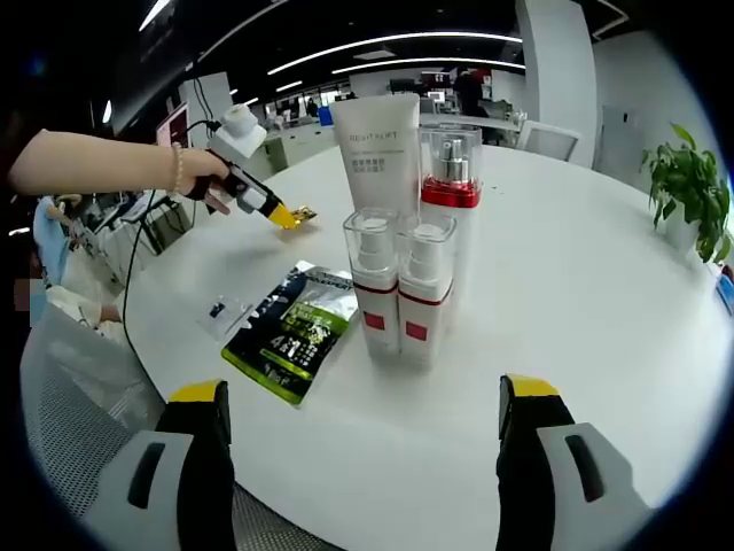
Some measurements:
camera to the red collar seen at [451, 195] distance pls
Answer in millimetres.
134
Report the depth value at the tall white tube seen at [376, 149]. Answer in millimetres.
143
Is pixel [358, 139] further away from the camera than the printed packet seen at [293, 331]?
No
How much more distant from the viewpoint is pixel [371, 92] than pixel [376, 408]? Answer in millimetres.
3955
Taking pixel [408, 390] as the reference, how far behind it is pixel [250, 373] in depth? Answer in millimetres.
26
What's the distance from my viewpoint to pixel [529, 106]? Answer in millimetres.
1755
